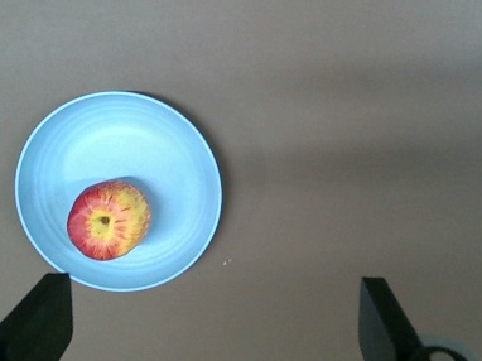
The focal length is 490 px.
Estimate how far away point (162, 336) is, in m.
0.517
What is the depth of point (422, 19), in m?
0.470
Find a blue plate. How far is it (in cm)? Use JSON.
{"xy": [130, 136], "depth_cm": 48.1}
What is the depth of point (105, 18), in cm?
46.8
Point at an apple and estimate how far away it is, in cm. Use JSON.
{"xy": [110, 215], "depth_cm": 43.2}
